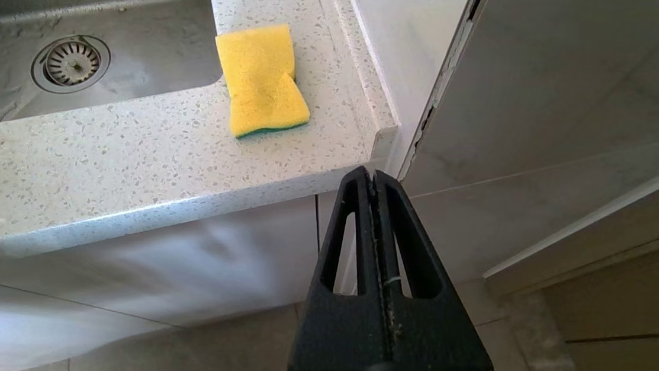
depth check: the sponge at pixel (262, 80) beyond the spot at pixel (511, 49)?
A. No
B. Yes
B.
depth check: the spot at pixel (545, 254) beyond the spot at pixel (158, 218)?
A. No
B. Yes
B.
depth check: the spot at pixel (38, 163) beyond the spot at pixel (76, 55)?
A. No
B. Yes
A.
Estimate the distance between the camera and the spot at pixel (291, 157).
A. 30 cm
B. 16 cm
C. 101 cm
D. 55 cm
A.
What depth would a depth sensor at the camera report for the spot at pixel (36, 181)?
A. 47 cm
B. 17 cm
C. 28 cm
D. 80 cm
C.
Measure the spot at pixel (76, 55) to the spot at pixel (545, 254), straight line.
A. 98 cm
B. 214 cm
A.
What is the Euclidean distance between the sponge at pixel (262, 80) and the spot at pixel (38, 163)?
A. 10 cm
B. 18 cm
B.
